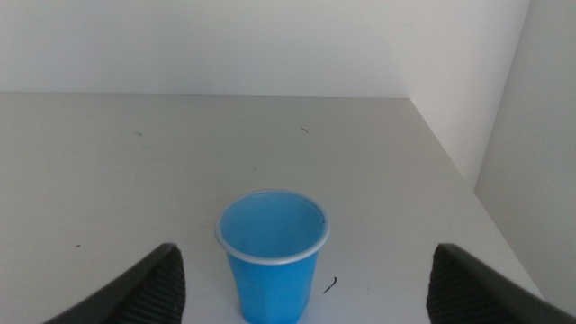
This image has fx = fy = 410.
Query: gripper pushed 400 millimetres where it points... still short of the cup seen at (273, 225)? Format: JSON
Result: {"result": false}
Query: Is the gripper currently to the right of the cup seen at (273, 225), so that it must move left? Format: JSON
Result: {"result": true}
